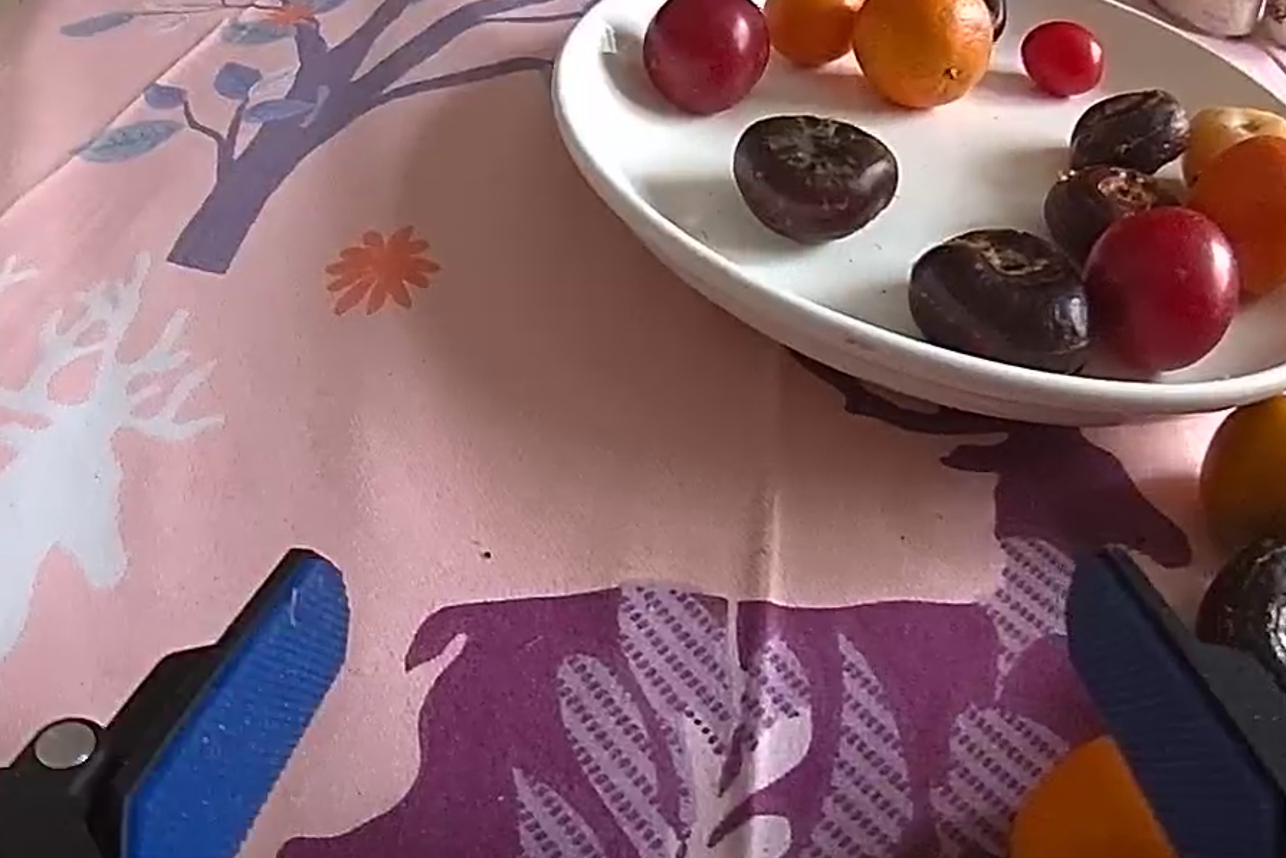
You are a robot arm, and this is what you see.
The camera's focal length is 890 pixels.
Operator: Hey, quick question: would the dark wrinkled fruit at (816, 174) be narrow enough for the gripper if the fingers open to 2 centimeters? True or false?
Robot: false
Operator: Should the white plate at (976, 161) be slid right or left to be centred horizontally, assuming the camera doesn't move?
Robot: left
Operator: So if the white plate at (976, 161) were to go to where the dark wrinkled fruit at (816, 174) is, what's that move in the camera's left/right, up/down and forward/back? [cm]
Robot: 5.9 centimeters to the left, 1.4 centimeters down, 5.4 centimeters back
